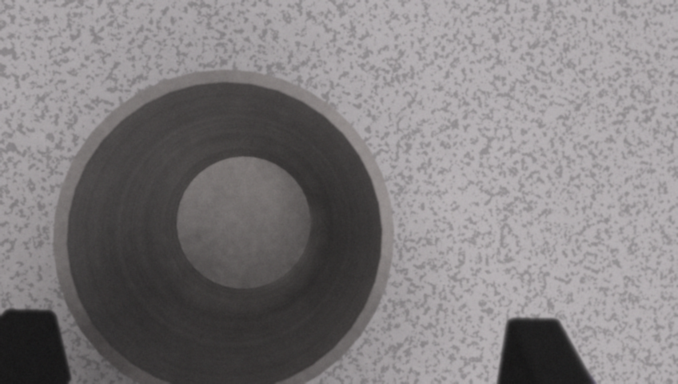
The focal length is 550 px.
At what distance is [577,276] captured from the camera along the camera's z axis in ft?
0.75

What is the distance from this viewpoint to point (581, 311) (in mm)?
229

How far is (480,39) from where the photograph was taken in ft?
0.74

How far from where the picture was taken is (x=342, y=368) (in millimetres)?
217

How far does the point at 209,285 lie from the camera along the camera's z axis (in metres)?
0.20

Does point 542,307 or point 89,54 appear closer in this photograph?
point 89,54

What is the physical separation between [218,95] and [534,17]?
0.491ft

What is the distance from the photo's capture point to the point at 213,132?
0.562 ft

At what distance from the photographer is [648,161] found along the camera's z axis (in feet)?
0.77

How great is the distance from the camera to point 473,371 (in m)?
0.22

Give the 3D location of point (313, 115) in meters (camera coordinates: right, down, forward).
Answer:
(-0.006, -0.019, 0.139)

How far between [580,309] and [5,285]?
0.737ft

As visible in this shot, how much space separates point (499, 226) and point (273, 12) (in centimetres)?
12.4

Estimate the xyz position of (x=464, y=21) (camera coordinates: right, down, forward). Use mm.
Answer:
(51, -69, 225)

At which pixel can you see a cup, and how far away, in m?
(223,233), 0.208 m

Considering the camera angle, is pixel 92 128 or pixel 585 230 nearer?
pixel 92 128
